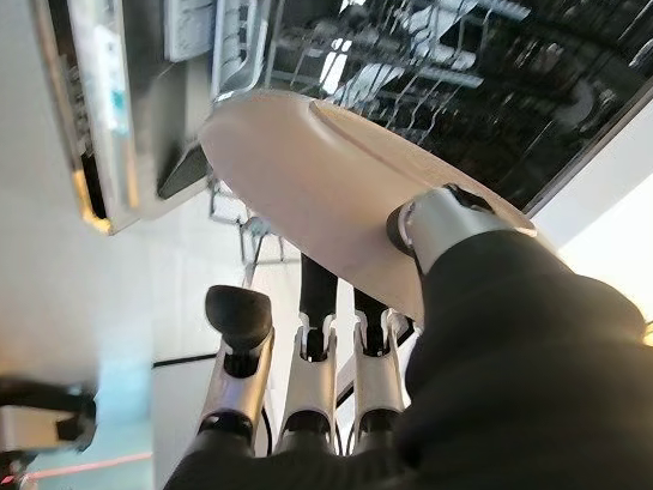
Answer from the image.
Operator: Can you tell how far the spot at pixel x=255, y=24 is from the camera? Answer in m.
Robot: That's 0.38 m.
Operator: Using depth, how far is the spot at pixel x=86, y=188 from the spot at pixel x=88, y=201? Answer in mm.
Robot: Looks like 23 mm.
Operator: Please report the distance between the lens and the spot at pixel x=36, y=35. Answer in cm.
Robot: That's 32 cm.
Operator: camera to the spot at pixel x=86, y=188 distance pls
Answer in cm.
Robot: 44 cm or so.
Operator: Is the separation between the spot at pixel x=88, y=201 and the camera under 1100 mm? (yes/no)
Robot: Yes
